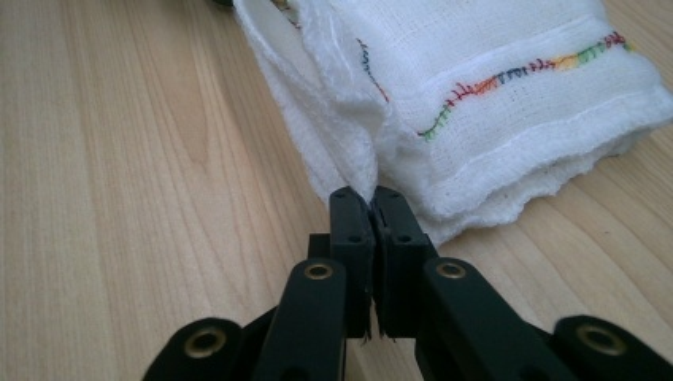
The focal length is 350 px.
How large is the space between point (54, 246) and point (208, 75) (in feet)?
0.276

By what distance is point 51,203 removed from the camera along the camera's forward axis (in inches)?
4.64

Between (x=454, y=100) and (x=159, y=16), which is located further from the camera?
(x=159, y=16)

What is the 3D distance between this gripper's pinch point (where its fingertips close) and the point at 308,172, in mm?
22

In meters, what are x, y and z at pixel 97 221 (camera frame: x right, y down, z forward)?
(-0.080, 0.011, 0.115)

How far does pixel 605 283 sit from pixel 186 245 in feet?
0.447

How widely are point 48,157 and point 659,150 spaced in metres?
0.232

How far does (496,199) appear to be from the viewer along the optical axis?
10.0 cm

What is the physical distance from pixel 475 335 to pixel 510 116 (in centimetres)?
9.1

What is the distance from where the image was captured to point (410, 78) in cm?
11.1

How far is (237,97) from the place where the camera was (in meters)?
0.140

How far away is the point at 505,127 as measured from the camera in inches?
4.24

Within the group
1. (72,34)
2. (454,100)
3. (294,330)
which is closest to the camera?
(294,330)

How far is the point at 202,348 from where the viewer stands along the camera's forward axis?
53 mm

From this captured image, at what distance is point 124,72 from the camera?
0.145 meters

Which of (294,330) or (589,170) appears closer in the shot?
(294,330)

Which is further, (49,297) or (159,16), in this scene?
(159,16)

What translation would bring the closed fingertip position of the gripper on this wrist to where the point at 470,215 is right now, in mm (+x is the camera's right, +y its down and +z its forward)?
(29, 1, -14)

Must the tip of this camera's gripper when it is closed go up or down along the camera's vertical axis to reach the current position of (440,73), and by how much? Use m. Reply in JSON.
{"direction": "up", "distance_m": 0.044}

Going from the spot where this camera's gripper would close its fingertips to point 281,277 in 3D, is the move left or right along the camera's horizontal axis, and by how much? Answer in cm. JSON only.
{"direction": "left", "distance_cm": 2.6}

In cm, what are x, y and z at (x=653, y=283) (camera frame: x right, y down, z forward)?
(10.2, 3.0, 11.0)

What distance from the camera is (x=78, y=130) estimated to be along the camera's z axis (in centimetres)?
13.1

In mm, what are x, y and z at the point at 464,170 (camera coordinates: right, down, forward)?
(37, -6, 100)

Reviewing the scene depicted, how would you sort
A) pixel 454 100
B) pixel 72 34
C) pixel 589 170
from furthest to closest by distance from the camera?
pixel 72 34, pixel 589 170, pixel 454 100

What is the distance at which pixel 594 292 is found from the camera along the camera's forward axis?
109 mm

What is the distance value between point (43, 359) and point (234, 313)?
0.053m

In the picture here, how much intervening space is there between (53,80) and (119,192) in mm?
66
